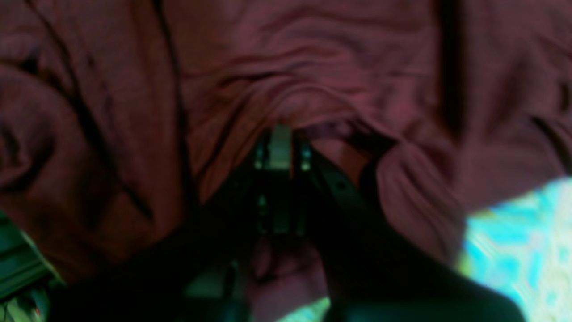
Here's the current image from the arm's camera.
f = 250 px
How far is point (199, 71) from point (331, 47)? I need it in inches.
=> Best guess: 2.6in.
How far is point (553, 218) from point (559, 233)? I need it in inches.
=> Best guess: 0.4in.
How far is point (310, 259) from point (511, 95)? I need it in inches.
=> Best guess: 5.0in.
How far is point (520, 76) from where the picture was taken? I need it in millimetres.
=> About 118mm.
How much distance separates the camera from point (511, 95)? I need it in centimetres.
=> Roughly 11.8cm from the viewpoint.
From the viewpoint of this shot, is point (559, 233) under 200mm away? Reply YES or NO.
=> YES
